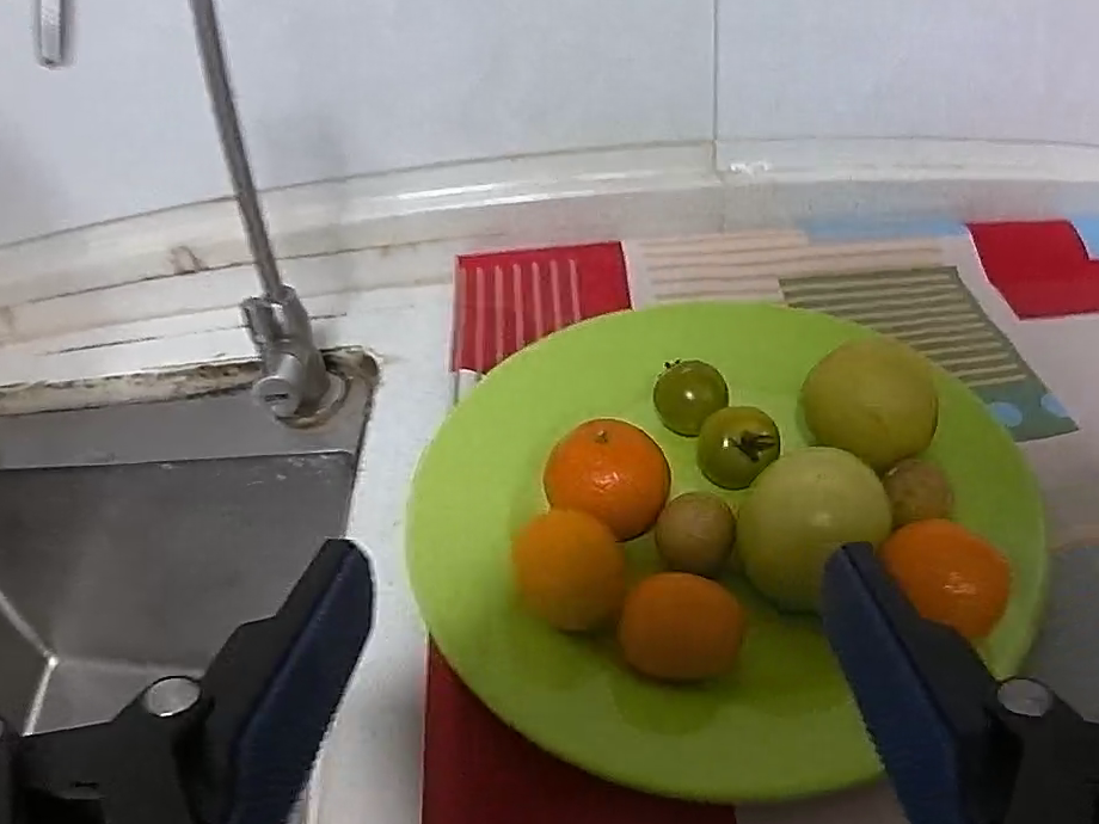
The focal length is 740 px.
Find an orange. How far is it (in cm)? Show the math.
Location: (566, 567)
Edge pixels: (564, 508), (574, 633)
Apparent size = sqrt((574 - 564)**2 + (633 - 508)**2) = 125 px
Actual size ~ 3.6 cm
Distance from the camera = focal length * actual size / apparent size = 740 * 3.6 / 125 = 21.3 cm
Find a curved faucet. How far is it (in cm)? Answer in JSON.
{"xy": [228, 120], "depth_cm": 25.1}
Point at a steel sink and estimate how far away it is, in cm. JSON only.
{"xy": [7, 564], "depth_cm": 26.0}
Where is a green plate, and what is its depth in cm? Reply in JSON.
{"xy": [725, 755], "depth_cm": 16.6}
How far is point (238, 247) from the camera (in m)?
0.371
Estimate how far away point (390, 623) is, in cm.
22.1
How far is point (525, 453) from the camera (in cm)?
26.3
